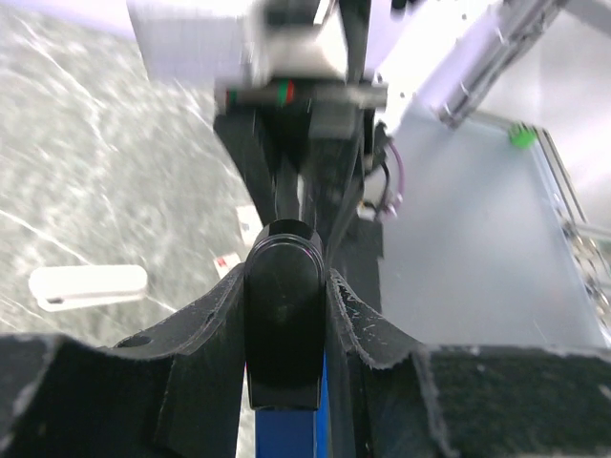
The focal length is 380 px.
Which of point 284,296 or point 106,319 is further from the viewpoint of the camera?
point 106,319

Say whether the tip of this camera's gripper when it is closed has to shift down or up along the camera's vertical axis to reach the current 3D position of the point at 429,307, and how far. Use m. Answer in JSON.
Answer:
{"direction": "down", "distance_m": 0.090}

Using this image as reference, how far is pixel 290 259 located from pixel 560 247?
0.725m

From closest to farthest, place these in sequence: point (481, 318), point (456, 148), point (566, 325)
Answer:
1. point (481, 318)
2. point (566, 325)
3. point (456, 148)

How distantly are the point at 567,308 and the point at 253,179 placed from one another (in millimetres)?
625

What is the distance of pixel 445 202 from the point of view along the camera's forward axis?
25.61 inches

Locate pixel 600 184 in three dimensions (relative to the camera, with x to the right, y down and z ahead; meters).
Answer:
(0.845, -0.133, 1.052)

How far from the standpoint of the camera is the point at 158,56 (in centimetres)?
11.7

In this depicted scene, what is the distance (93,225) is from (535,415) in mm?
509

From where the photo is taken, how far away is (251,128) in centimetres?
16.5

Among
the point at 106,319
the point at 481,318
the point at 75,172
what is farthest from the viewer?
the point at 481,318

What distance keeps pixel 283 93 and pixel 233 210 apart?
0.378 meters

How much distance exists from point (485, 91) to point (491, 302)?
1.311ft

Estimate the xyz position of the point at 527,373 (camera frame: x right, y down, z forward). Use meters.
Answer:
(0.020, 0.013, 0.033)

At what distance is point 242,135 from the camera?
16.9cm

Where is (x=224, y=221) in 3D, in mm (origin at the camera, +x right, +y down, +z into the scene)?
(-108, -13, 510)

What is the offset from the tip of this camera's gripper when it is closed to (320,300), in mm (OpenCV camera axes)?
(11, 5, -27)

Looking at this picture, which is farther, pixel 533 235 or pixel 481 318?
pixel 533 235

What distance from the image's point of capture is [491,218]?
2.178ft

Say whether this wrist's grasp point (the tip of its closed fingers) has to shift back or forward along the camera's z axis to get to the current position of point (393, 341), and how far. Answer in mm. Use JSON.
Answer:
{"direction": "back", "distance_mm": 73}

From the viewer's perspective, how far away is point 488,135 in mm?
806

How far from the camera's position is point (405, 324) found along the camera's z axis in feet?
1.637

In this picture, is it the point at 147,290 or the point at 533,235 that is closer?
the point at 147,290

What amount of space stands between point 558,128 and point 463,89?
1.256ft

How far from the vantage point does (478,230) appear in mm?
637

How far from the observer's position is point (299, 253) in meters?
0.125

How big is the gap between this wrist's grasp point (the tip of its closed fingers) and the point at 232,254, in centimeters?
34.9
